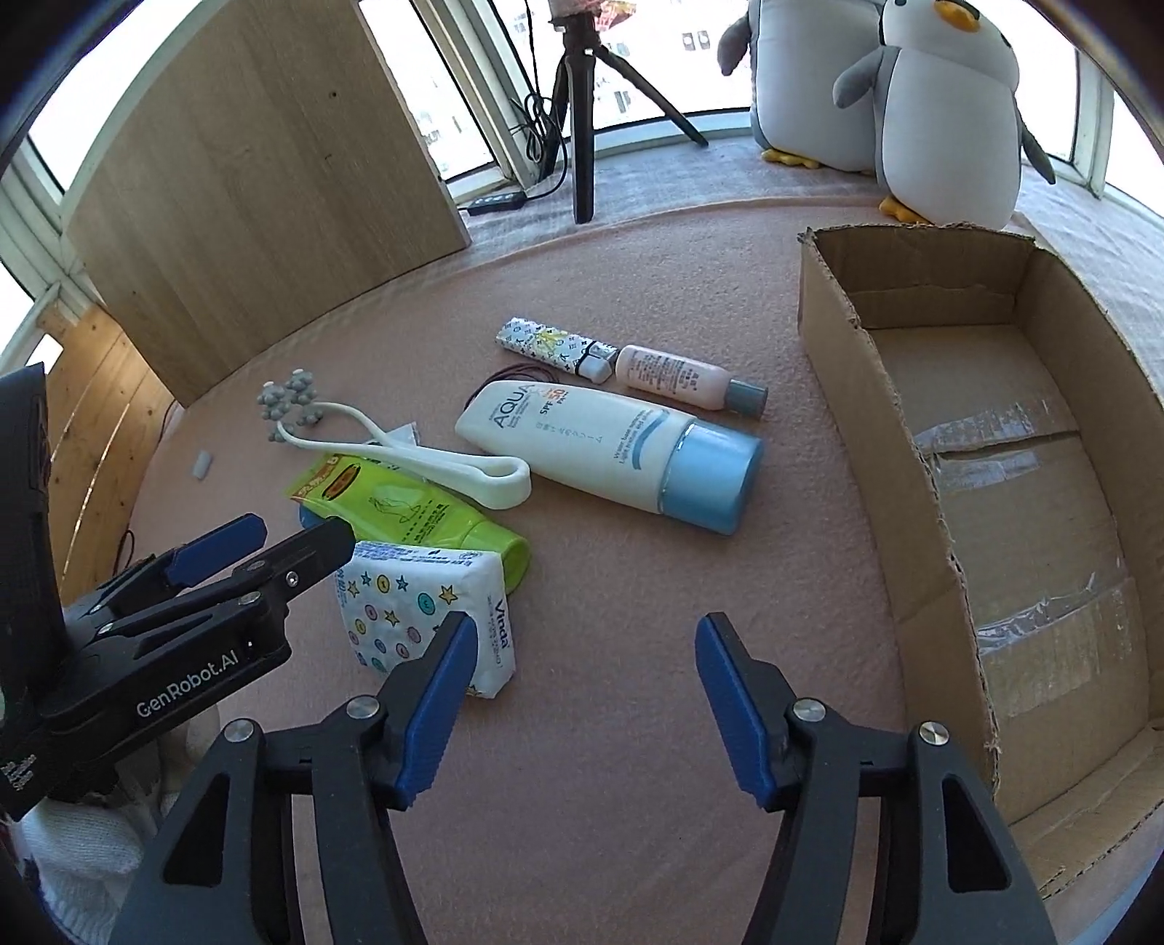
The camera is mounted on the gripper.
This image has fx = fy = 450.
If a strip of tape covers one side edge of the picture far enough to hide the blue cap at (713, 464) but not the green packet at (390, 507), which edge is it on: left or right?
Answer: right
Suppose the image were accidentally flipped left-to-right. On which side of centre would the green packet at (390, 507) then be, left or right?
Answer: right
